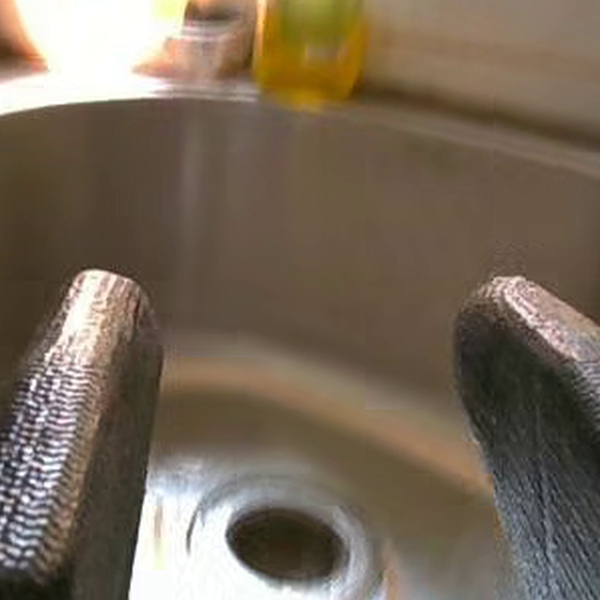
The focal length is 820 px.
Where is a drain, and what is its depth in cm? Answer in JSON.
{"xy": [289, 540], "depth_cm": 44.8}
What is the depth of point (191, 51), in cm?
53.0
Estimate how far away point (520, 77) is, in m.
0.49
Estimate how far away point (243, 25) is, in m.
0.55
